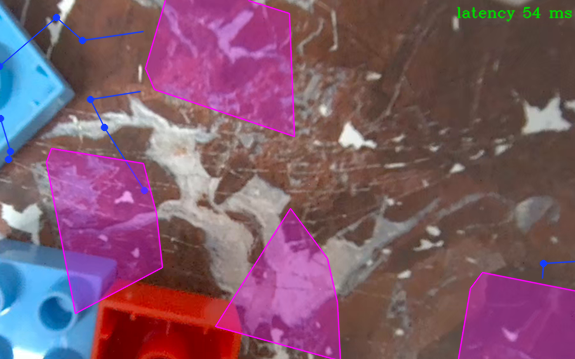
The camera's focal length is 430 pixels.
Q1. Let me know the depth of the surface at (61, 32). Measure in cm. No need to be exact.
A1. roughly 10 centimetres

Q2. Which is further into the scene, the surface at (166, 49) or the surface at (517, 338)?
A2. the surface at (517, 338)

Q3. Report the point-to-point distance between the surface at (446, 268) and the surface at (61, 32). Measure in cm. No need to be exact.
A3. roughly 12 centimetres

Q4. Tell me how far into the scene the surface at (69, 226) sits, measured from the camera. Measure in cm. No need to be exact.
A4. roughly 10 centimetres

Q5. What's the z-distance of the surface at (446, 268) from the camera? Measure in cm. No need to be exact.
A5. roughly 13 centimetres

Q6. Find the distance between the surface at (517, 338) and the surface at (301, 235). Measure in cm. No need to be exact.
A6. roughly 7 centimetres

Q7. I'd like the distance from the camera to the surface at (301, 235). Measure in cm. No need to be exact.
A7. roughly 12 centimetres

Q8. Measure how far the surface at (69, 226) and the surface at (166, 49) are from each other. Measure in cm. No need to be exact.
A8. roughly 5 centimetres

